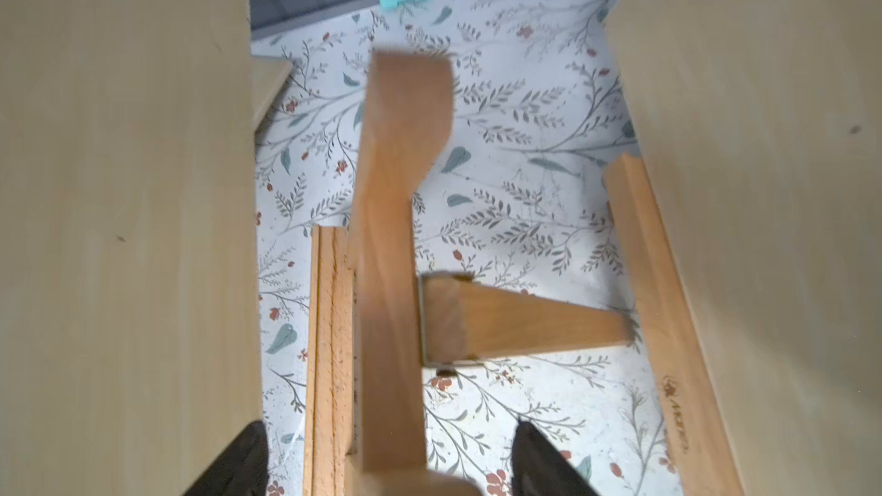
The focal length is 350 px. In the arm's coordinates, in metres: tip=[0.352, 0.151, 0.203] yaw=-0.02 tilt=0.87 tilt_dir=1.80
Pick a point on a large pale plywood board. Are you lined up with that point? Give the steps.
Large pale plywood board: at (757, 32)
Spot straight below the gripper: (464, 409)
Error right in the image ≈ 0.162 m
Error up in the image ≈ 0.162 m
Image right, in the arm's axes = (cos(yaw), sin(yaw)) = (cos(-0.02), sin(-0.02)) = (1.000, -0.020)
Image up, in the arm's axes = (-sin(yaw), cos(yaw)) = (0.020, 1.000)
Move = error right × image right + error up × image up = 0.162 × (1.000, -0.020) + 0.162 × (0.020, 1.000) = (0.165, 0.159) m
Goal = tip + move = (0.352, 0.151) + (0.165, 0.159) = (0.517, 0.310) m
Length of the move = √(0.165² + 0.159²) = 0.229 m
Lined up (within 0.02 m)? 0.229 ≥ 0.02, so no
